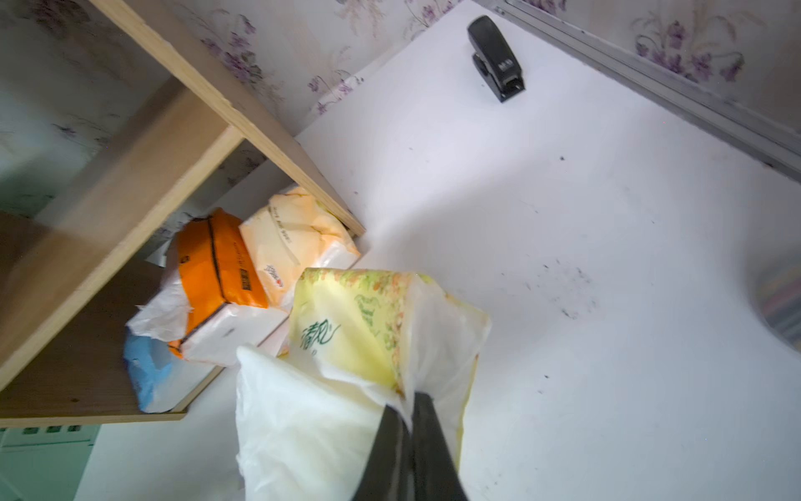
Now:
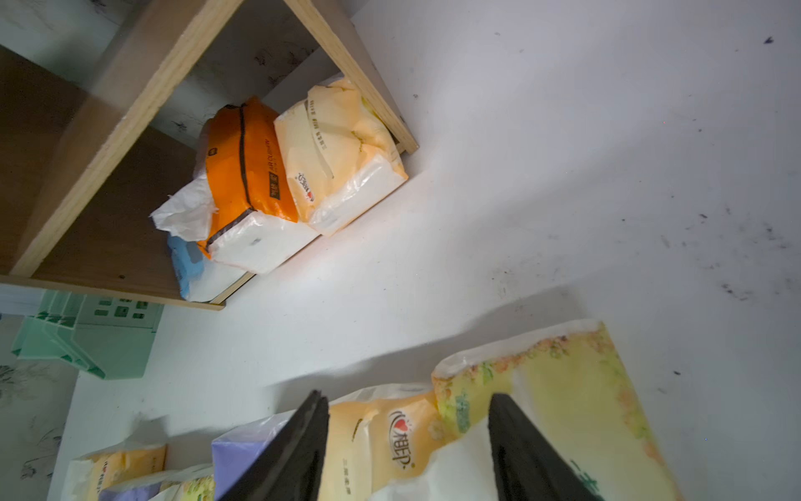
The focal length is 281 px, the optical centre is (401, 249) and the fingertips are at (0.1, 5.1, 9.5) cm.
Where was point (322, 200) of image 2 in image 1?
[289, 285]
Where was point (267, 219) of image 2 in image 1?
[240, 309]
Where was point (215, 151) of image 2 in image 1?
[187, 258]
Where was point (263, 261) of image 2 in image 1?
[235, 350]
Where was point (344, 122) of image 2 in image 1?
[304, 220]
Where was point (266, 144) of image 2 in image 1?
[234, 246]
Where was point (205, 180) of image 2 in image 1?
[180, 284]
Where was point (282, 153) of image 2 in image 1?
[249, 251]
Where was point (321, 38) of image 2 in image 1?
[274, 157]
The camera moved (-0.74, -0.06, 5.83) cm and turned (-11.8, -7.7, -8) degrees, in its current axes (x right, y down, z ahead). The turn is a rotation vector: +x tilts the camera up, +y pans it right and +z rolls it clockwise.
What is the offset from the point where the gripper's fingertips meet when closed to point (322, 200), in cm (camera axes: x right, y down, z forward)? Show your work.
Same point in image 1: (289, 285)
Lens distortion: small, but non-square pixels can throw off triangulation
Estimated depth ≈ 23.3 cm
Right of the camera ≈ -6.6 cm
Down from the camera ≈ -3.8 cm
From the fingertips = (right, down, depth) − fingertips = (-6.6, -3.8, 23.3) − (0.1, 5.1, 9.5) = (-6.7, -8.9, 13.8) cm
Between the fingers? no
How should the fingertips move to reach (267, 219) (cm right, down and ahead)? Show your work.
Same point in image 1: (240, 309)
Lens distortion: small
Corrected for the turn = (240, 309) rotated by (11.8, 7.7, 8) degrees = (286, 230)
Shift in x = 286 − 267 = 19 px
Pixels from centre = 286 − 401 = -115 px
Depth = (focal length × move right − pixels from centre × move ahead) / shift = (281 × (-0.74) − (-115) × 5.83) / 19 = (-207.94 − (-670.45)) / 19 = 462.51 / 19 = 24.3 cm
Right of the camera ≈ -11.7 cm
Down from the camera ≈ -2.4 cm
From the fingertips = (right, down, depth) − fingertips = (-11.7, -2.4, 24.3) − (0.1, 5.1, 9.5) = (-11.8, -7.5, 14.8) cm
Between the fingers? no
